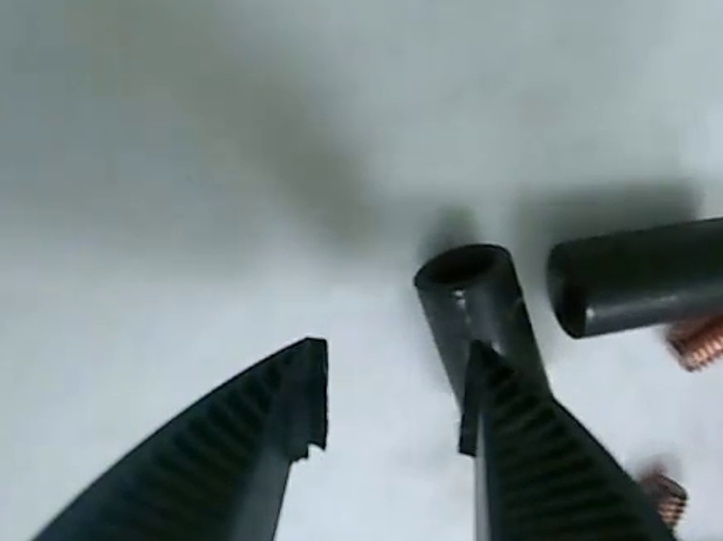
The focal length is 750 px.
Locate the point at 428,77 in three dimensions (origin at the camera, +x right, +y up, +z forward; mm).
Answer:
(12, 34, 131)

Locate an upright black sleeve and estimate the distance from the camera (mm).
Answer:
(467, 285), 132 mm

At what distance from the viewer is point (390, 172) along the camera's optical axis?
135 millimetres

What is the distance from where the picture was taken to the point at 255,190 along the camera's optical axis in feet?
0.432

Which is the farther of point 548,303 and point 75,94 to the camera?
point 548,303

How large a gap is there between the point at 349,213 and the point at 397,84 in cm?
2.4

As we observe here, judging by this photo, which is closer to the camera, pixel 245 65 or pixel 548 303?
pixel 245 65

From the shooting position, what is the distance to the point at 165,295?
134mm

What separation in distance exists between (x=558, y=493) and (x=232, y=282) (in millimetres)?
68

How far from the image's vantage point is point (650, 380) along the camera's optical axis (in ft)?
0.517

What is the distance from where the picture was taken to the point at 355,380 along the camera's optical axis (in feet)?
0.478

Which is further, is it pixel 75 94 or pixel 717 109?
pixel 717 109

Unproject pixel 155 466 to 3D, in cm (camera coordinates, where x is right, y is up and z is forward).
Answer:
(-2.8, -2.6, 10.2)

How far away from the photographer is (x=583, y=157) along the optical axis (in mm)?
140

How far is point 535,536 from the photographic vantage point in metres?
0.088

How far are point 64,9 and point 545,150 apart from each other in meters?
0.085

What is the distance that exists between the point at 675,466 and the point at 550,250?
0.200 ft

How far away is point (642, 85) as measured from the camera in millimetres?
138
